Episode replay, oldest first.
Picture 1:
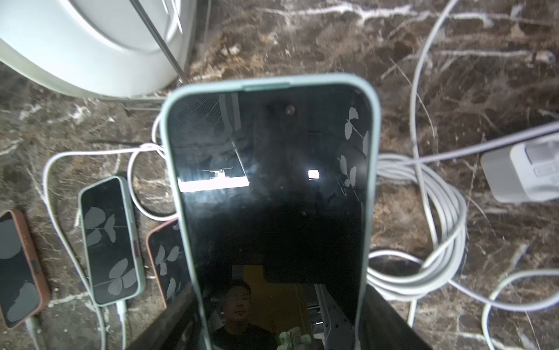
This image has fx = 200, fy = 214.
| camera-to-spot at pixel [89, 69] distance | 16.6 cm |
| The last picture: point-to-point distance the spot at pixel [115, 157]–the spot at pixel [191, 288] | 30.3 cm |
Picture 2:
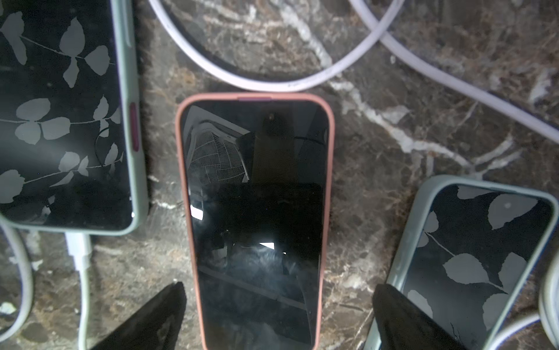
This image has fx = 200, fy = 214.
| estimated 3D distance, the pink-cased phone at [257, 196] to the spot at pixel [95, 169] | 8.3 cm |
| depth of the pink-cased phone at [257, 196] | 10.4 cm |
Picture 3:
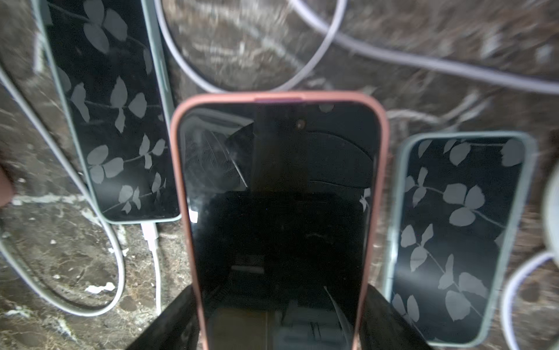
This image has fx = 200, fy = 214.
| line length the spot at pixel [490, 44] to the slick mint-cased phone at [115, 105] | 23.5 cm |
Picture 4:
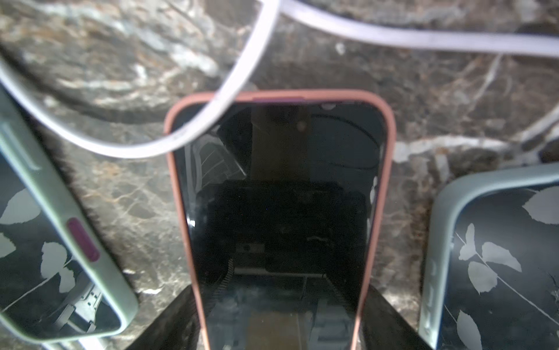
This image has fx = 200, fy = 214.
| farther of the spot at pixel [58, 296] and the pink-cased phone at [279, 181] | The spot at pixel [58, 296] |
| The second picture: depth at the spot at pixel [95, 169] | 9.9 cm |
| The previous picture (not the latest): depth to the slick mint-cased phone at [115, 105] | 13.4 cm |
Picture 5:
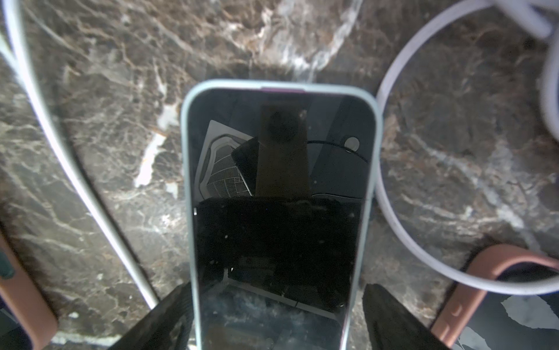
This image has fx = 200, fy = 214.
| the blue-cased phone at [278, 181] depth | 7.9 cm |
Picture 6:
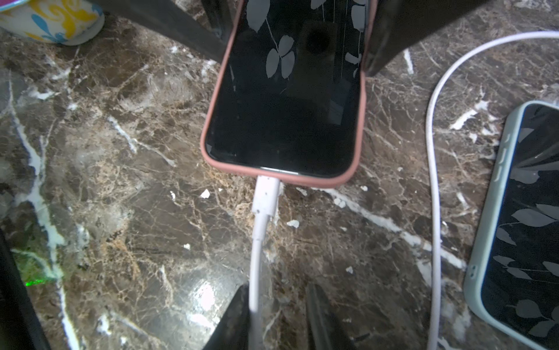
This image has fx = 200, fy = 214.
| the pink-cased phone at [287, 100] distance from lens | 9.1 cm |
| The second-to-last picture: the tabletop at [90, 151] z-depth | 8.8 cm |
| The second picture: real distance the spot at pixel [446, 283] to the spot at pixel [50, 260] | 24.0 cm |
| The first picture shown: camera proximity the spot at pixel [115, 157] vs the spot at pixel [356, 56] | The spot at pixel [356, 56] |
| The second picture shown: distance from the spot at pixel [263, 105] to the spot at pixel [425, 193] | 9.6 cm |
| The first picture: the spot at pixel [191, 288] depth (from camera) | 8.5 cm |
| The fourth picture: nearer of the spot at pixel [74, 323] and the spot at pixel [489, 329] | The spot at pixel [489, 329] |
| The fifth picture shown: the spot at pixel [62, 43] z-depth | 7.8 cm |
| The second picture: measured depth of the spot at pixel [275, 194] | 10.4 cm |
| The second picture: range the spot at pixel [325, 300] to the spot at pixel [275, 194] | 7.6 cm |
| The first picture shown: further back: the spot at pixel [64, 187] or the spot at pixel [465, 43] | The spot at pixel [64, 187] |
